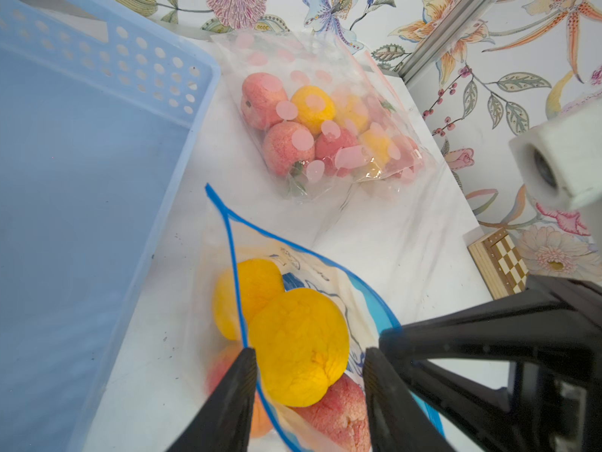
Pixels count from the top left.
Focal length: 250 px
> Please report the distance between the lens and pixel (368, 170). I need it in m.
0.322 m from the camera.
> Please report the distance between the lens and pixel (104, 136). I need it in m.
0.245 m from the camera.
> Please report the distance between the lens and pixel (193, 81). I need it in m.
0.245 m from the camera.
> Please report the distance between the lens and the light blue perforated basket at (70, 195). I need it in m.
0.217 m from the camera.
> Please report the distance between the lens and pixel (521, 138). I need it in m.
0.096 m from the camera.
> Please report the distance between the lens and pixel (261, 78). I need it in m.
0.295 m from the camera.
